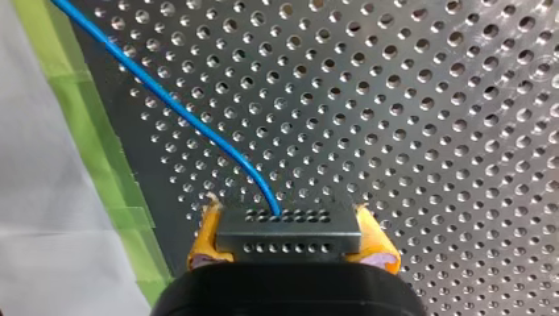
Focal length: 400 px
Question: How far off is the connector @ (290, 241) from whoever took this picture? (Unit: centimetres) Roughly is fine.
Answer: About 11 cm

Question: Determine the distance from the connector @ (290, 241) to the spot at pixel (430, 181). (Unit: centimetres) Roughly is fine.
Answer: About 22 cm

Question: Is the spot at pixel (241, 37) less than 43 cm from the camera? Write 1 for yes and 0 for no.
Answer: 1

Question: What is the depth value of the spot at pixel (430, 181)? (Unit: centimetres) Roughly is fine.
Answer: About 30 cm

